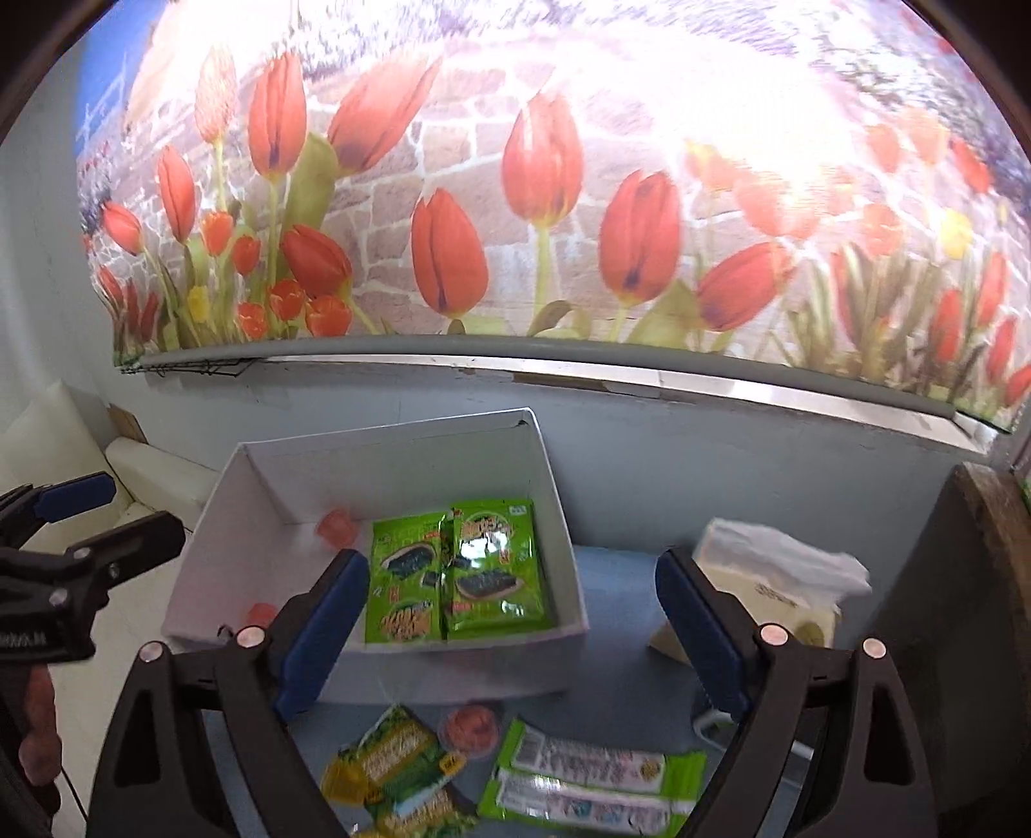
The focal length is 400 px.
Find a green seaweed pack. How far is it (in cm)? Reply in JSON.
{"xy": [491, 577], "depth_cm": 30.8}
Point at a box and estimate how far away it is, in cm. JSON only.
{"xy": [256, 548], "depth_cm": 32.4}
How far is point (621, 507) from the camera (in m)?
0.436
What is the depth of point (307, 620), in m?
0.075
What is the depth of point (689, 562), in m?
0.094
